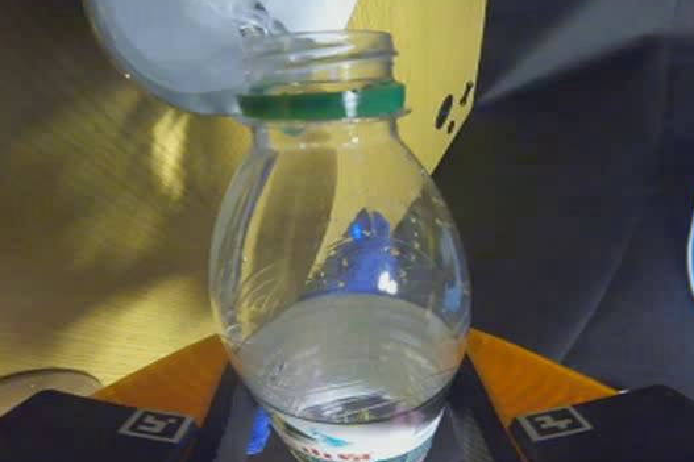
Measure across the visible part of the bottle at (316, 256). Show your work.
Physical size: about 6.0 cm
Endpoints: (210, 256), (462, 256)
Size in the image = 462 - 210 = 252 px
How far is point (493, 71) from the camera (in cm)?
57.4
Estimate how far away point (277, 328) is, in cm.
9.0
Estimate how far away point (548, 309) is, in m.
0.42
